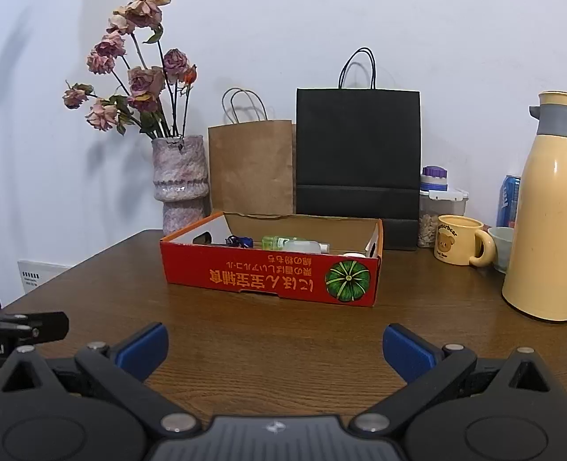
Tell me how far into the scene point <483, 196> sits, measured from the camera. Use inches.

27.6 inches

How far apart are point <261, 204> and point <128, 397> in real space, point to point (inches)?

26.7 inches

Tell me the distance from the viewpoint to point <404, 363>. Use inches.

4.3 inches

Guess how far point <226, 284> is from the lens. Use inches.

18.6 inches

